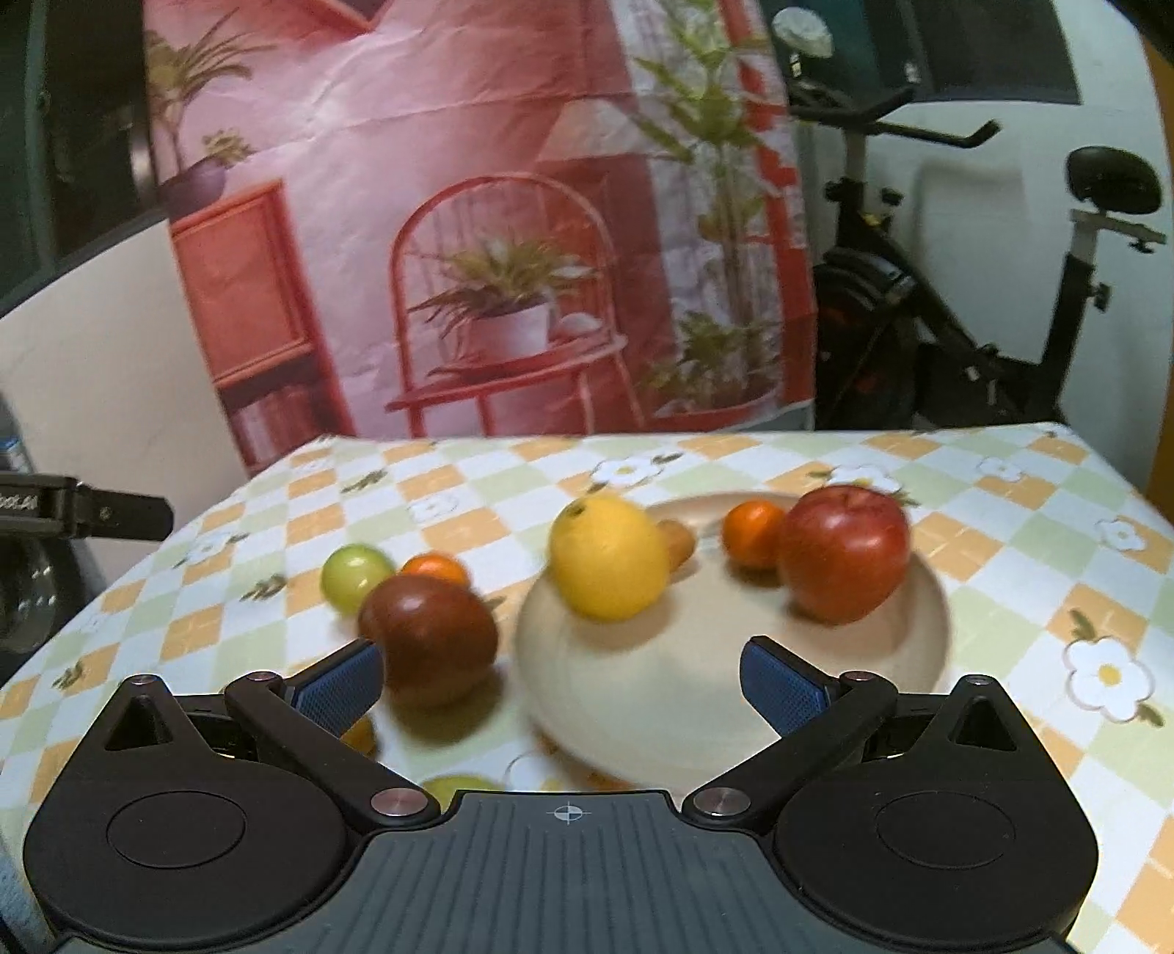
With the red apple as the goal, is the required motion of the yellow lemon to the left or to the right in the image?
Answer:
right
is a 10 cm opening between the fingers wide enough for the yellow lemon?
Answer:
yes
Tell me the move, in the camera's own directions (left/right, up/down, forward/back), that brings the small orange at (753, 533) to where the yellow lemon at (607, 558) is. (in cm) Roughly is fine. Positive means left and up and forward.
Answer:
7, -1, -2
